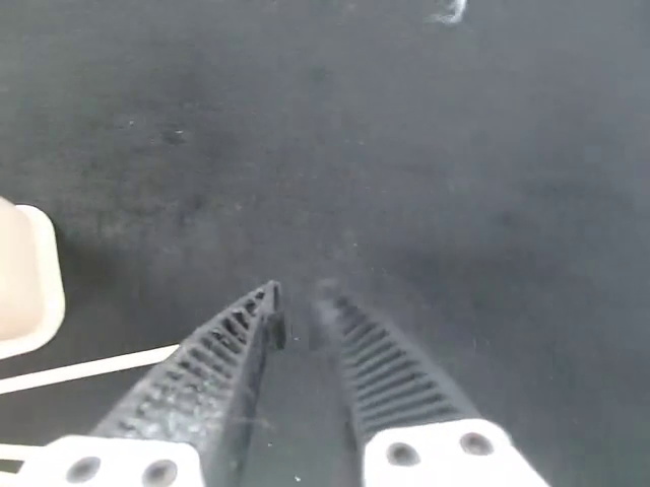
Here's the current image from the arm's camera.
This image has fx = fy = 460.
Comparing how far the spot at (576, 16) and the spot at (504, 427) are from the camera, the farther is the spot at (576, 16).
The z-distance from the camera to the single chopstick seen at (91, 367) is 20.5 cm.
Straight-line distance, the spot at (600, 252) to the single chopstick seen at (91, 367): 23.2 cm.
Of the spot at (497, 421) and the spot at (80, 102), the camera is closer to the spot at (497, 421).
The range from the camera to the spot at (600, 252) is 20.6 cm.
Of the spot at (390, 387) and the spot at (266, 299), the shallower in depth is the spot at (390, 387).
